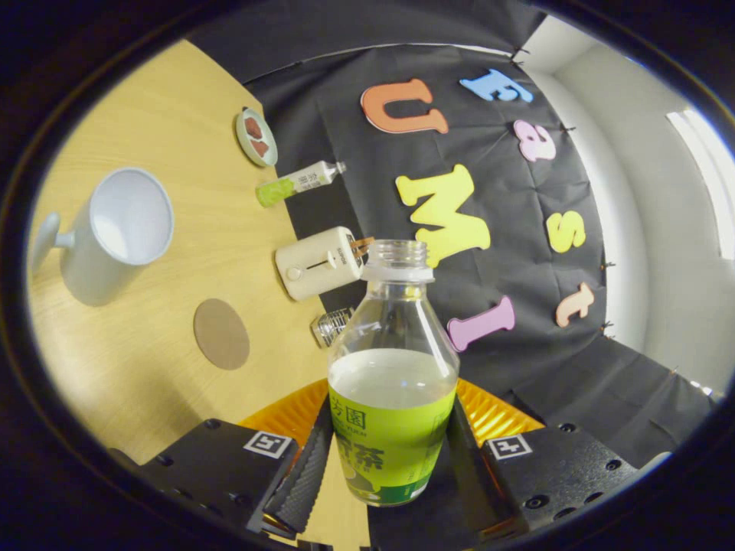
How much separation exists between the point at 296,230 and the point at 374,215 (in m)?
0.25

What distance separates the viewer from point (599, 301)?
0.89m

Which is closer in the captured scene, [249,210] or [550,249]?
[249,210]

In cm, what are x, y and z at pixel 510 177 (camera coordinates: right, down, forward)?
(53.2, -43.8, 75.7)

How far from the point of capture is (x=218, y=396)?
0.740 ft

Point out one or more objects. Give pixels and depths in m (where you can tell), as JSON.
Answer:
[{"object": "white cup", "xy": [116, 233]}, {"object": "cream toaster", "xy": [319, 262], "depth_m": 0.502}, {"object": "small dish", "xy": [256, 136], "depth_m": 0.474}, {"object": "round brown coaster", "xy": [221, 334], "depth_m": 0.295}, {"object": "small clear glass", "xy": [332, 324]}, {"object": "clear plastic bottle", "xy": [392, 383]}]

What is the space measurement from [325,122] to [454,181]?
1.665 feet

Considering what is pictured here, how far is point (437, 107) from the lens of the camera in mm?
674

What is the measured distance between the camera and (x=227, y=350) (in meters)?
0.29

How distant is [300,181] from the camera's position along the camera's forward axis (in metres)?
0.51

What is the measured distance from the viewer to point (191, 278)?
0.28m

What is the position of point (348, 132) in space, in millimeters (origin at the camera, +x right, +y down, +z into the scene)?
(-78, -542, 686)

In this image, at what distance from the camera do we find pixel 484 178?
0.76 m

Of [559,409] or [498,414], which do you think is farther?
[559,409]

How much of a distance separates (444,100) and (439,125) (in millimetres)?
152

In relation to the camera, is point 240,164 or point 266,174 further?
point 266,174

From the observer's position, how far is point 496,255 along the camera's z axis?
32.54 inches

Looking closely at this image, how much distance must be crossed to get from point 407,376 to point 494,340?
3.183ft
